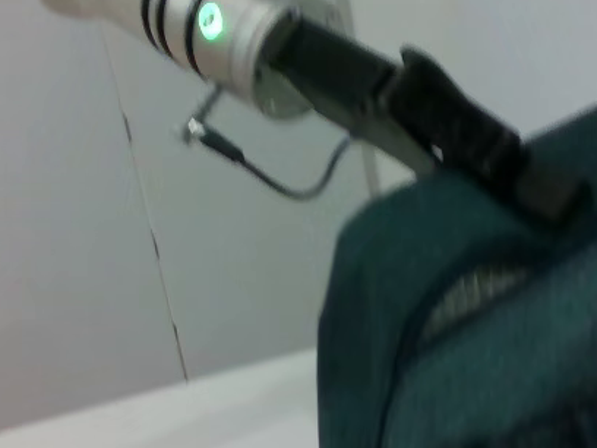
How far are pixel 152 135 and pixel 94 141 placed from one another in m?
0.093

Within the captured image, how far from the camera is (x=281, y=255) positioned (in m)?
1.533

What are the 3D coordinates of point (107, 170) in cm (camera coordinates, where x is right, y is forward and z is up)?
(-31.1, 145.1, 8.7)

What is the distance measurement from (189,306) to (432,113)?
1.201m

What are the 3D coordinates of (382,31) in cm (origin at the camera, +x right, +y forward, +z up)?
(11.9, 125.7, 27.2)

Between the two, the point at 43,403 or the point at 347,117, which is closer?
the point at 347,117

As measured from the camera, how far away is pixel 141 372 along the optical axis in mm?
1493

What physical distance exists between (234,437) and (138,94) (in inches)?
34.70

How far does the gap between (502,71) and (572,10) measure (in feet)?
0.521

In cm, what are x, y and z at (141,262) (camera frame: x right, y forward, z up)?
(-26.2, 148.1, -6.5)

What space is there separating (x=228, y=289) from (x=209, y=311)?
0.049 metres

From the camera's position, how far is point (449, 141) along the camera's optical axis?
1.109ft

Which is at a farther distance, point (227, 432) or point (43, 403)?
point (43, 403)

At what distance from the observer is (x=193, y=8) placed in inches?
16.69

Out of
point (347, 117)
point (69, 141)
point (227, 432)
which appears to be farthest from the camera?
point (69, 141)

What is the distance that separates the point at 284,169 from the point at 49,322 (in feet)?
1.520

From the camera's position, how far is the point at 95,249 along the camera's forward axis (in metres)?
1.462

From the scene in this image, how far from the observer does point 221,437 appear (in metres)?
0.672

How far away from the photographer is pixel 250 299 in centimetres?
153.1

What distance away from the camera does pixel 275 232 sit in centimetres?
152.6

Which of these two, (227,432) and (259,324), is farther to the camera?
(259,324)

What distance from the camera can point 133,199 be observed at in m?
1.466

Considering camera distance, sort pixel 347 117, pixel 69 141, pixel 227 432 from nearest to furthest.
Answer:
pixel 347 117 < pixel 227 432 < pixel 69 141
